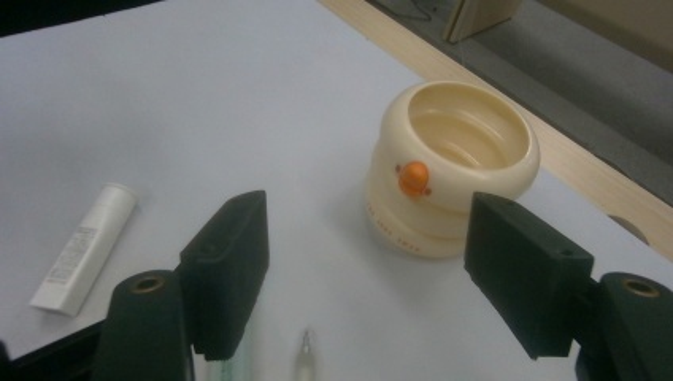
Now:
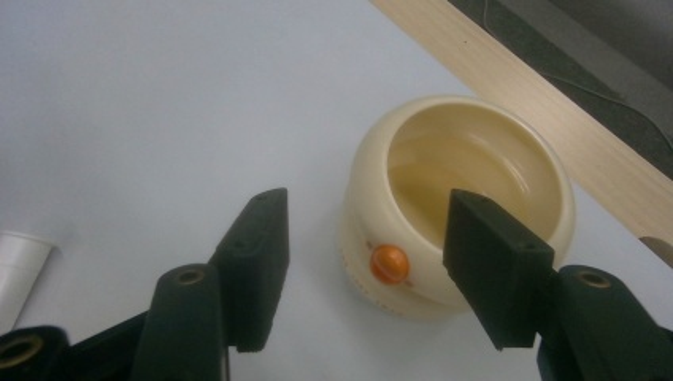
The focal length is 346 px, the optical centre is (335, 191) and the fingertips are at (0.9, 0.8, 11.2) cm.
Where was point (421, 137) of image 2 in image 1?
[427, 114]
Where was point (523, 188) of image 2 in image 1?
[501, 147]
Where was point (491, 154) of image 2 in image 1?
[478, 126]
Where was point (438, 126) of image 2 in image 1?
[438, 106]
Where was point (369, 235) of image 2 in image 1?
[398, 159]
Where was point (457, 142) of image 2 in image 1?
[453, 118]
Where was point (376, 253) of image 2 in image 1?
[404, 171]
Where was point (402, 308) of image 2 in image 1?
[420, 243]
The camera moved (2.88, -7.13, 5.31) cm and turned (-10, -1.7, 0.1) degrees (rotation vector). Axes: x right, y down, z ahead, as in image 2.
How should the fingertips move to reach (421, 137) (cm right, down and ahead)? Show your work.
Match in image 1: (427, 114)
Lens distortion: small
With the camera's turn undone = (427, 114) rotated by (10, 1.7, -0.1) degrees = (444, 46)
Parallax in y = 46 - 137 = -91 px
Pixels from centre = 46 - 191 = -145 px
Depth = (focal length × move down - pixels from centre × move ahead) / parallax = (346 × (-7.13) - (-145) × 5.31) / (-91) = (-2466.98 - (-769.95)) / (-91) = -1697.03 / (-91) = 18.6 cm
Right of the camera = (x - centre x) × depth / focal length = (421 - 335) × 18.6 / 346 = 4.6 cm
Down from the camera = (y - centre y) × depth / focal length = (137 - 191) × 18.6 / 346 = -2.9 cm
Offset = (right, down, depth) - fingertips = (4.6, -2.9, 18.6) - (0.9, 0.8, 11.2) = (3.7, -3.7, 7.4) cm
If I closed now, would that point be between the fingertips? no
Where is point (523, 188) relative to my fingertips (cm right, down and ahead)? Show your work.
Match in image 1: (501, 147)
Lens distortion: small
With the camera's turn undone = (501, 147) rotated by (10, 1.7, -0.1) degrees = (521, 82)
Parallax in y = 82 - 188 = -106 px
Pixels from centre = 82 - 191 = -109 px
Depth = (focal length × move down - pixels from centre × move ahead) / parallax = (346 × (-7.13) - (-109) × 5.31) / (-106) = (-2466.98 - (-578.79)) / (-106) = -1888.19 / (-106) = 17.8 cm
Right of the camera = (x - centre x) × depth / focal length = (523 - 335) × 17.8 / 346 = 9.7 cm
Down from the camera = (y - centre y) × depth / focal length = (188 - 191) × 17.8 / 346 = -0.2 cm
Offset = (right, down, depth) - fingertips = (9.7, -0.2, 17.8) - (0.9, 0.8, 11.2) = (8.8, -1.0, 6.6) cm
If I closed now, would that point be between the fingertips? no
